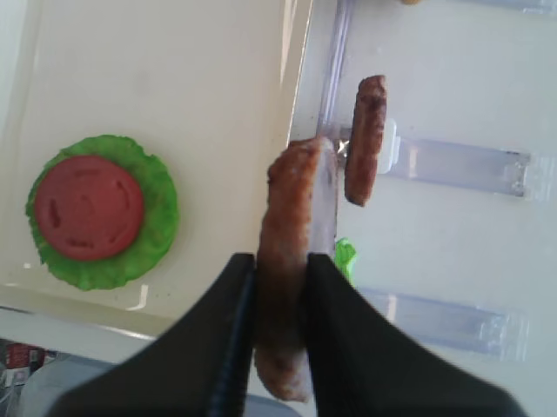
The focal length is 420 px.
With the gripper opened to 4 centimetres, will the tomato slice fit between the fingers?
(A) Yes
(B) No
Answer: (B)
